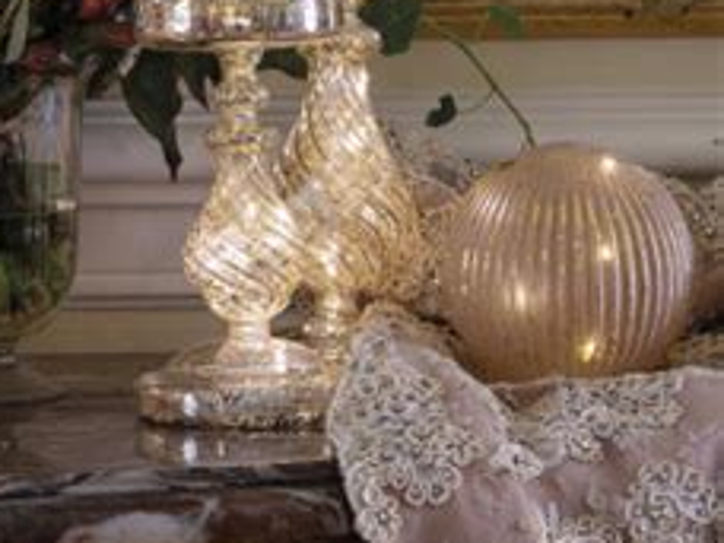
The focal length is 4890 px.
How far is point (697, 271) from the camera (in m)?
2.585
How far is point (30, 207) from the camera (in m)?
2.592
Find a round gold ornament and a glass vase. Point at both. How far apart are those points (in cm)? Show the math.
Round gold ornament: at (566, 268), depth ≈ 248.9 cm
Glass vase: at (4, 211), depth ≈ 258.6 cm
Offset across the image ≈ 28.6 cm
Depth offset = 258.6 - 248.9 = 9.7 cm
Straight-line distance = sqrt(offset across the image^2 + depth offset^2) = sqrt(28.6^2 + 9.7^2) = 30.2 cm
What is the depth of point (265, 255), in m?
2.472
